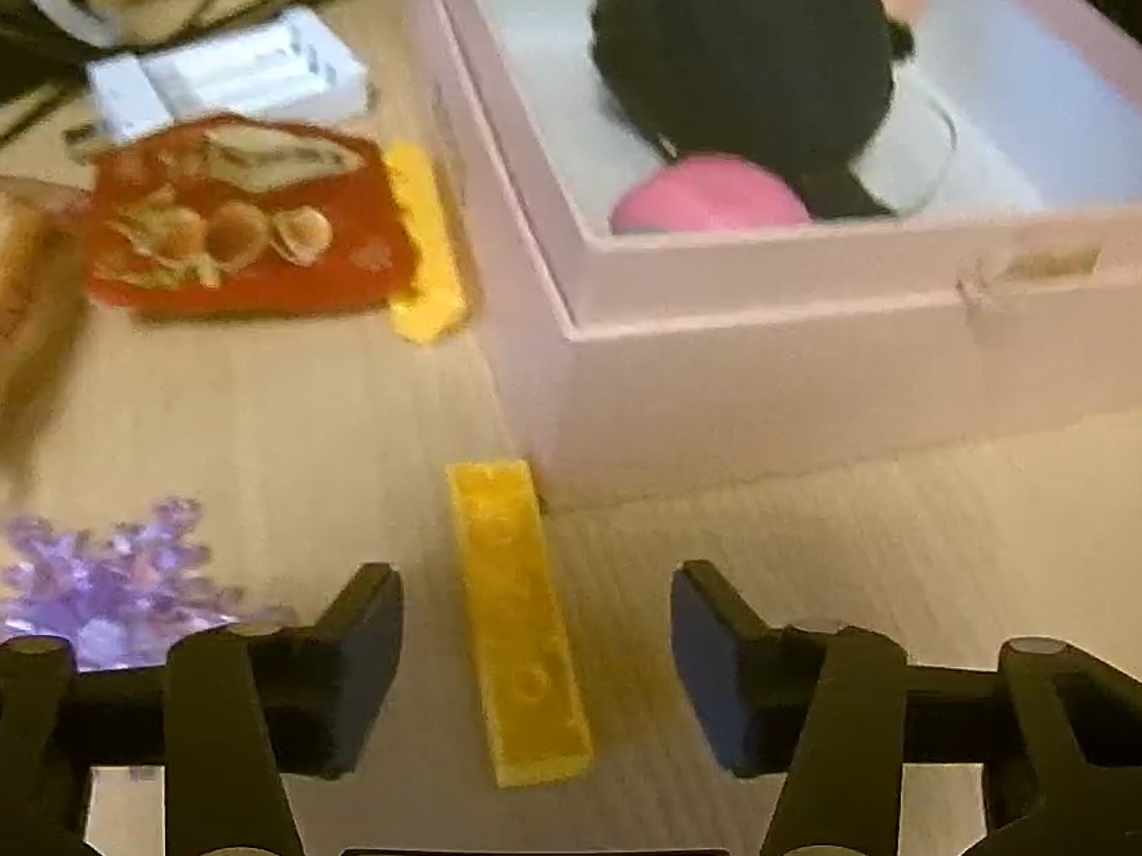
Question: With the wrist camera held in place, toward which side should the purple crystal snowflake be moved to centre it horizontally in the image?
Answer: right

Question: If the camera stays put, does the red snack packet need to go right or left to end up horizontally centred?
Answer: right

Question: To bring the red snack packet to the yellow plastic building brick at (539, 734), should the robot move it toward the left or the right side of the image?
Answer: right

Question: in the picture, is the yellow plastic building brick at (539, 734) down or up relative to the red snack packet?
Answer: down

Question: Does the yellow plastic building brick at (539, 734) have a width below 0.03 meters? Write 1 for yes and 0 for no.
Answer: 1

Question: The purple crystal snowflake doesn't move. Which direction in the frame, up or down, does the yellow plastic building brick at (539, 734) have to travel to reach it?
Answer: up

